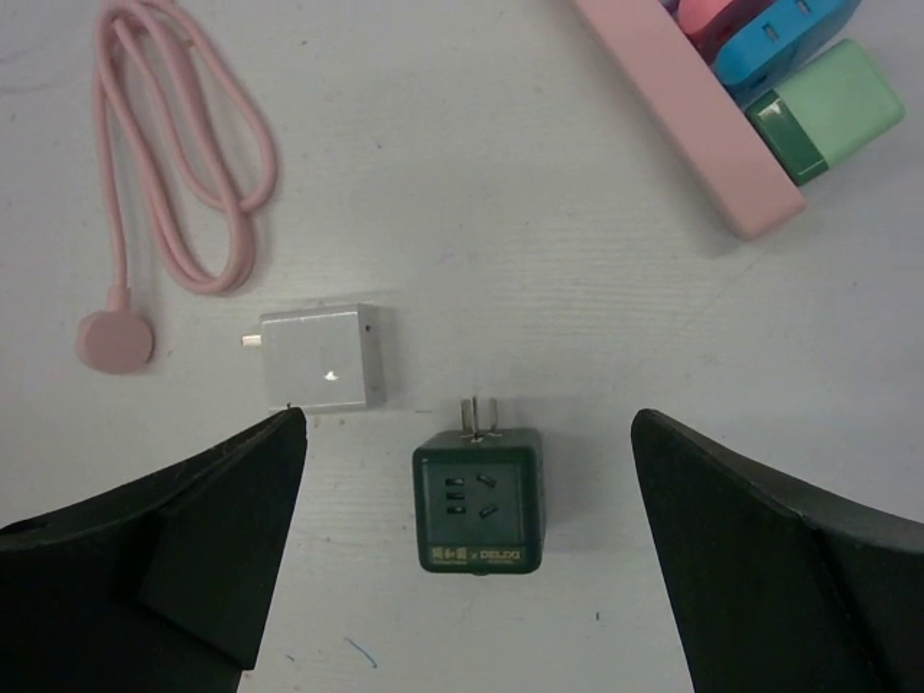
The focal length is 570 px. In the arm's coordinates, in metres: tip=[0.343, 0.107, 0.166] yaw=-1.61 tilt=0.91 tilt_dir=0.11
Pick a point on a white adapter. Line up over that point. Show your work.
White adapter: pixel (322, 360)
Spot straight below the gripper: (525, 395)
Gap right in the picture: about -0.101 m
Gap up in the picture: about 0.019 m
Picture right, in the arm's axes = (cos(yaw), sin(yaw)) = (cos(-1.61), sin(-1.61)) = (-0.039, -0.999)
Picture up, in the arm's axes = (-sin(yaw), cos(yaw)) = (0.999, -0.039)
Move = gap right * picture right + gap up * picture up = -0.101 * (-0.039, -0.999) + 0.019 * (0.999, -0.039) = (0.023, 0.100) m
Target = tip + move = (0.343, 0.107) + (0.023, 0.100) = (0.366, 0.207) m
Distance to move = sqrt(0.023^2 + 0.100^2) = 0.103 m
Lined up to begin with (within 0.02 m)? 0.103 >= 0.02, so no
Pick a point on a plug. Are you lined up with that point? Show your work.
Plug: pixel (480, 494)
Spot straight below the gripper: (525, 395)
Gap right in the picture: about -0.014 m
Gap up in the picture: about -0.041 m
Picture right, in the arm's axes = (cos(yaw), sin(yaw)) = (cos(-1.61), sin(-1.61)) = (-0.039, -0.999)
Picture up, in the arm's axes = (-sin(yaw), cos(yaw)) = (0.999, -0.039)
Move = gap right * picture right + gap up * picture up = -0.014 * (-0.039, -0.999) + (-0.041) * (0.999, -0.039) = (-0.040, 0.016) m
Target = tip + move = (0.343, 0.107) + (-0.040, 0.016) = (0.303, 0.123) m
Distance to move = sqrt((-0.040)^2 + 0.016^2) = 0.043 m
Lined up (within 0.02 m)? 0.043 >= 0.02, so no
